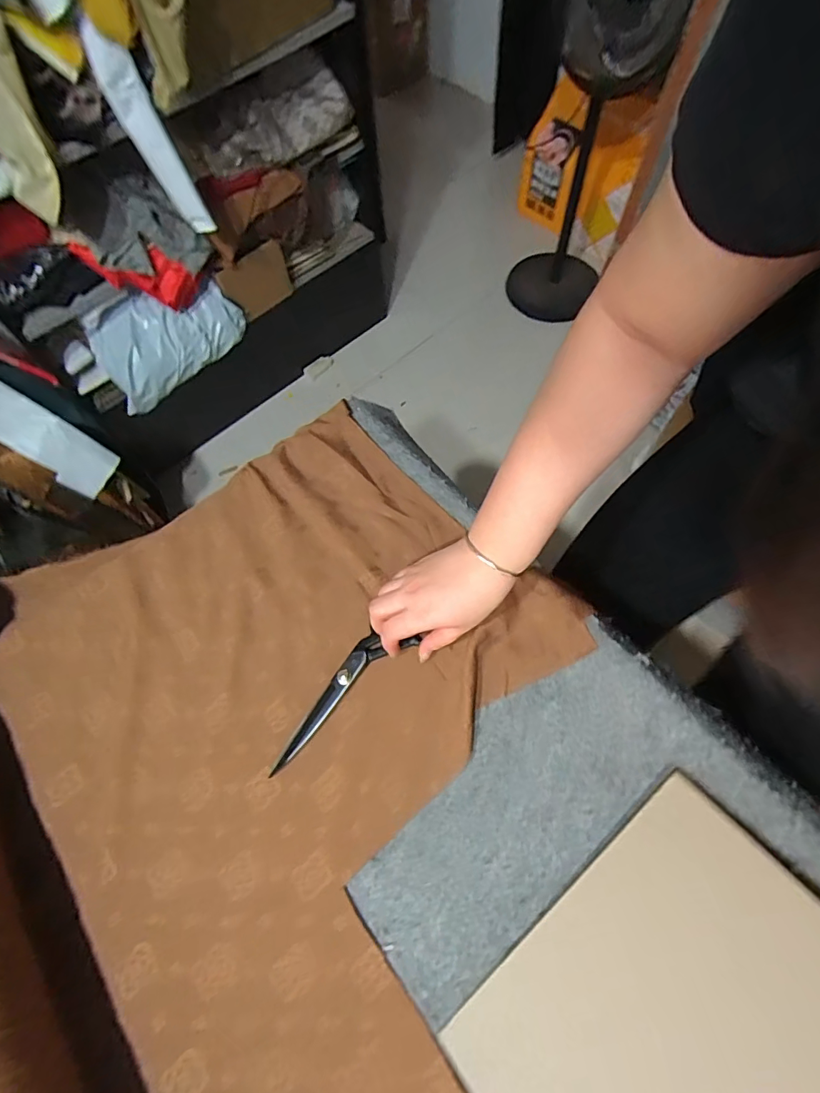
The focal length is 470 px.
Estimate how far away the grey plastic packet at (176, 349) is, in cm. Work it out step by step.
Endpoints: (108, 378), (222, 292)
Real size ≈ 36.1 cm
Size in the image = √((222 - 108)² + (378 - 292)²) = 143 px
Distance = focal length · real size / size in the image = 470 · 36.1 / 143 = 118.7 cm
